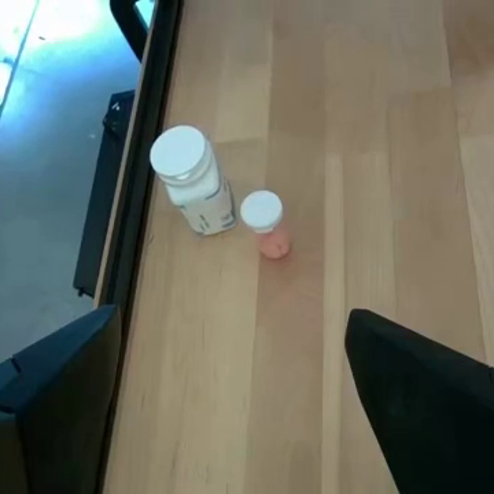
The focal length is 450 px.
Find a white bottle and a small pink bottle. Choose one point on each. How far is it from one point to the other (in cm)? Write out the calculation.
White bottle: at (183, 157), depth: about 28.9 cm
Small pink bottle: at (262, 205), depth: about 28.2 cm
Difference across the image: about 6.0 cm
Depth difference = 28.9 - 28.2 = 0.7 cm
Total distance = sqrt(difference across the image^2 + depth difference^2) = sqrt(6.0^2 + 0.7^2) = 6.0 cm
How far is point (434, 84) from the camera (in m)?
0.343
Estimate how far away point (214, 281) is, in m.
0.340
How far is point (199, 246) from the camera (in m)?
0.356
